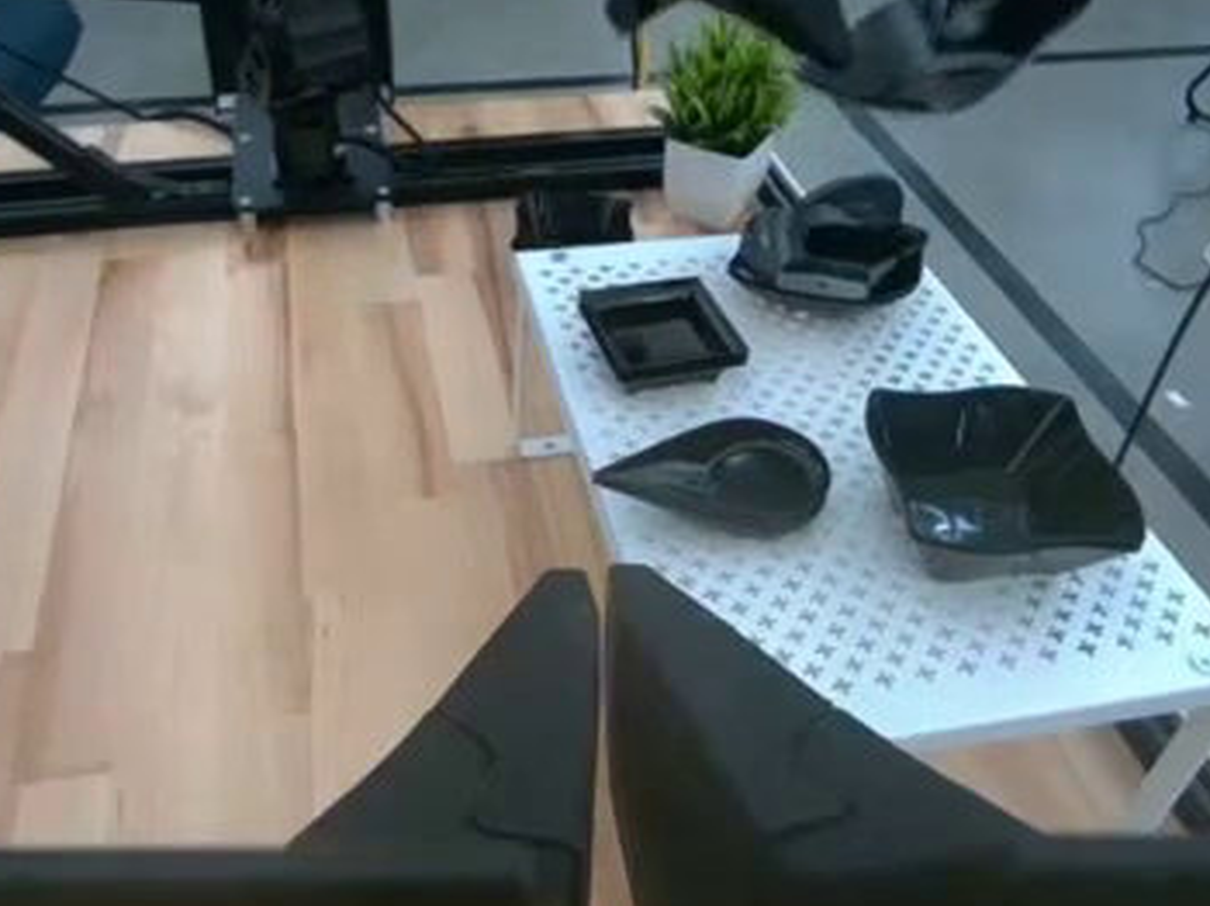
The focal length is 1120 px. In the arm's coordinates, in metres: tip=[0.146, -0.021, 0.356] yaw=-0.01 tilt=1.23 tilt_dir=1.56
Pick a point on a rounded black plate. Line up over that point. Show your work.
Rounded black plate: at (962, 29)
Where the gripper would land: below the picture
Offset right in the picture ≈ 0.184 m
Offset up in the picture ≈ 0.391 m
Picture right, in the arm's axes = (cos(yaw), sin(yaw)) = (cos(-0.01), sin(-0.01)) = (1.000, -0.010)
Picture up, in the arm's axes = (-sin(yaw), cos(yaw)) = (0.010, 1.000)
Move = offset right · picture right + offset up · picture up = 0.184 · (1.000, -0.010) + 0.391 · (0.010, 1.000) = (0.188, 0.389) m
New position = tip + move = (0.146, -0.021) + (0.188, 0.389) = (0.334, 0.368) m
Length of the move = √(0.188² + 0.389²) = 0.432 m
Lined up to begin with (within 0.02 m)? 0.432 ≥ 0.02, so no
